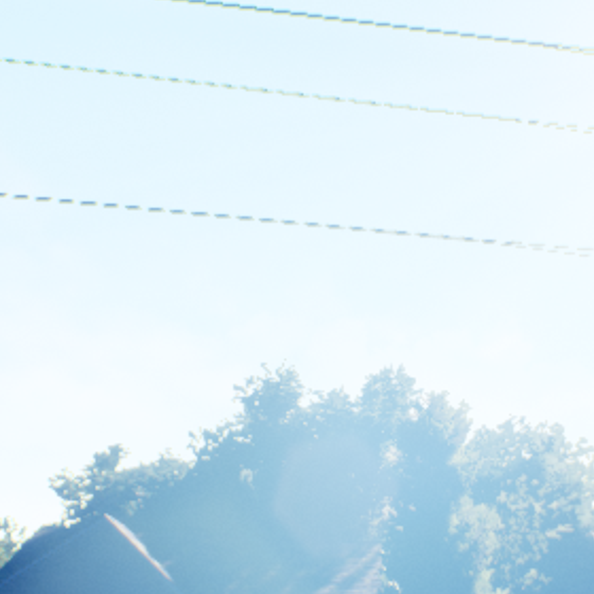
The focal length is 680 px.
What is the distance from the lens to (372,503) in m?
47.7

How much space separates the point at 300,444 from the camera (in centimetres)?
5449

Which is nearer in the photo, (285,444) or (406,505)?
(406,505)

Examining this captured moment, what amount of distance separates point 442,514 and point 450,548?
1.75 metres

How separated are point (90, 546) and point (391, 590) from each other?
19274 millimetres

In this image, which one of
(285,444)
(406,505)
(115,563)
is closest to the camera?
(406,505)

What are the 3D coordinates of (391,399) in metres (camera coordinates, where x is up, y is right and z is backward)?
(-8.90, 7.79, -53.71)

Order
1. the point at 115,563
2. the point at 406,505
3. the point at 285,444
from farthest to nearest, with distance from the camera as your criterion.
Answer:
the point at 285,444, the point at 115,563, the point at 406,505

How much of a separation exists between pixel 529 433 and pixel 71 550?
49.2 meters

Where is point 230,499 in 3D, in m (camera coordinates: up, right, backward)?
(-16.80, -5.04, -54.16)

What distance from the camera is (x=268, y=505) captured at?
46.2 meters

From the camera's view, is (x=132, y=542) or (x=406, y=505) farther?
(x=132, y=542)

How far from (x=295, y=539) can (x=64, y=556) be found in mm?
13143

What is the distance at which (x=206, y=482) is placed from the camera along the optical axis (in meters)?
54.8

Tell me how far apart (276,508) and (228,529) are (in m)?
7.91

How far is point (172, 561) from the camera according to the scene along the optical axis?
133 feet

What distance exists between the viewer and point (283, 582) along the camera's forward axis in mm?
37927

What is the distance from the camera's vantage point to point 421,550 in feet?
86.9

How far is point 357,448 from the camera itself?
52.9 metres

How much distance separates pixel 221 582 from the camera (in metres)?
38.1

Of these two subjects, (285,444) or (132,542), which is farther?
(285,444)

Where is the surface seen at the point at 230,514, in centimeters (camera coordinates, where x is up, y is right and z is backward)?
(-1760, -496, -5288)

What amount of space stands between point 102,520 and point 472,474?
70.2 feet
